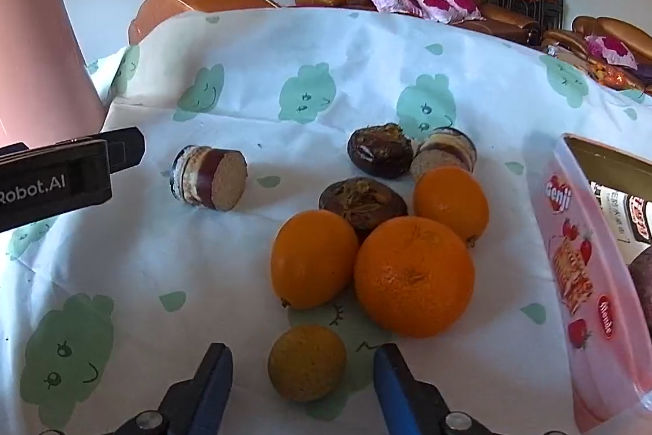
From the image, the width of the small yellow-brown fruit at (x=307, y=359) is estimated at 2.6 cm.
